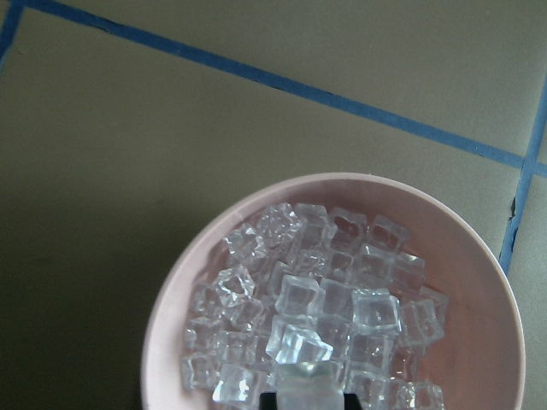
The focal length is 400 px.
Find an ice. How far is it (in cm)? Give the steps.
Location: (301, 296)
Edges: (280, 293), (323, 300)
Apparent span = sqrt((323 - 280)^2 + (300 - 293)^2) = 44 px
Actual span ≈ 2.7 cm
Depth = focal length * actual span / apparent span = 400 * 2.7 / 44 = 24.5 cm
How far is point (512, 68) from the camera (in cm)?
32.1
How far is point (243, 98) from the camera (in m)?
0.30
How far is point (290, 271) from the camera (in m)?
0.25
